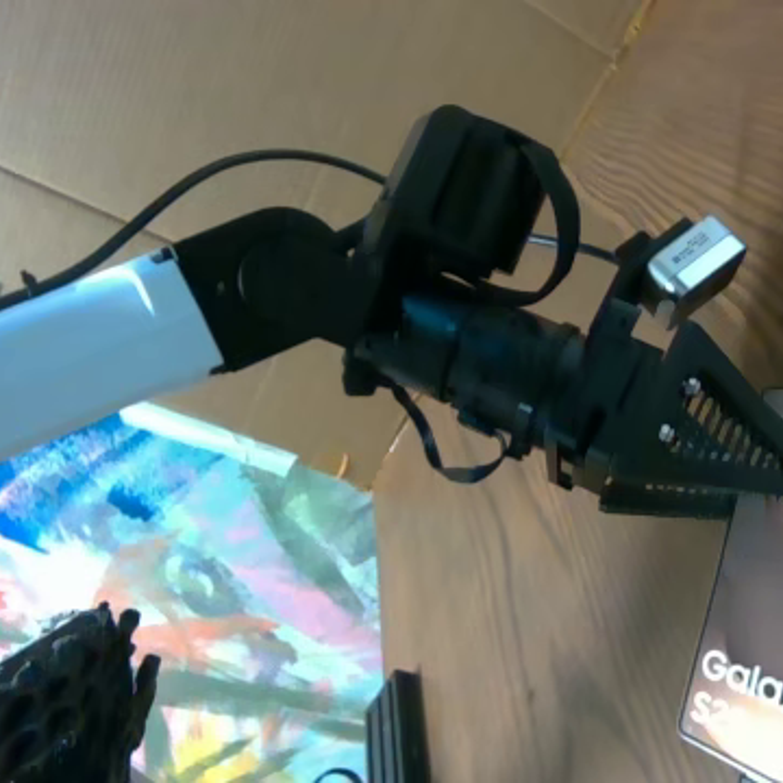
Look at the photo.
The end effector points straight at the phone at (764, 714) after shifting 121 mm right and 165 mm down.
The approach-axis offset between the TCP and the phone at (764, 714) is 131 mm.
